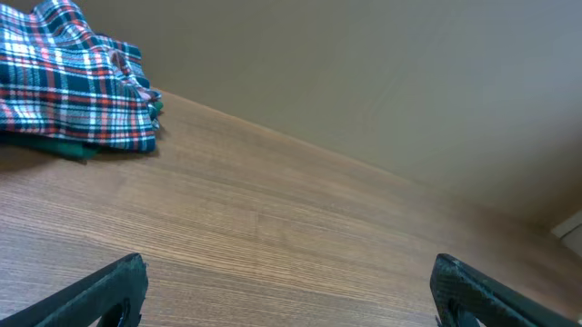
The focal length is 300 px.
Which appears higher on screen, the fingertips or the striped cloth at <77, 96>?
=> the striped cloth at <77, 96>
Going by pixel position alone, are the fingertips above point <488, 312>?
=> yes
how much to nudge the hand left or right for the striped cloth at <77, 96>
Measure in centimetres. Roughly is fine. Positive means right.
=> -23
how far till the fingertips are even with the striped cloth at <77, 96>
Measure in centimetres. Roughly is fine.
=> 24
